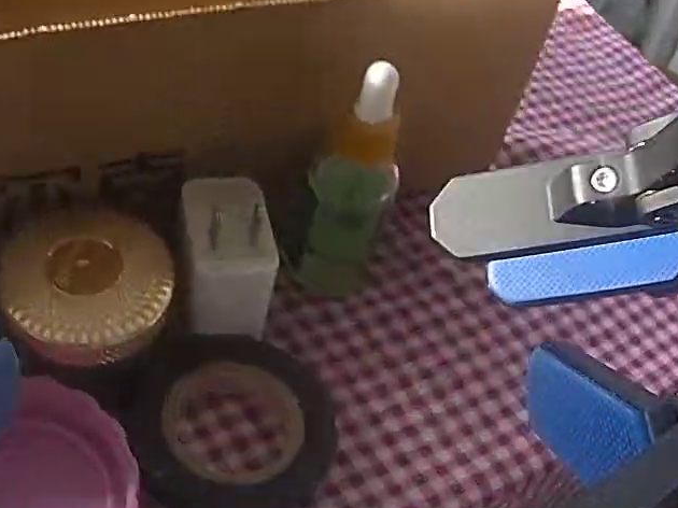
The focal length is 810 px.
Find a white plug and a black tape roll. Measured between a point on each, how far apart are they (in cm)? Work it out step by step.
White plug: at (228, 254), depth ≈ 23.9 cm
Black tape roll: at (234, 426), depth ≈ 23.4 cm
Offset across the image ≈ 5.2 cm
Depth offset = 23.9 - 23.4 = 0.5 cm
Distance = √(offset across the image² + depth offset²) = √(5.2² + 0.5²) = 5.2 cm
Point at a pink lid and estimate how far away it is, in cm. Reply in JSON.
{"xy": [56, 469], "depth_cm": 21.6}
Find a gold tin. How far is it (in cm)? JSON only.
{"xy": [85, 281], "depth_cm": 22.6}
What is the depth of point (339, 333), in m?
0.28
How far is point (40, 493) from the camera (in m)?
0.21
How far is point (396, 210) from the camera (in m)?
0.32
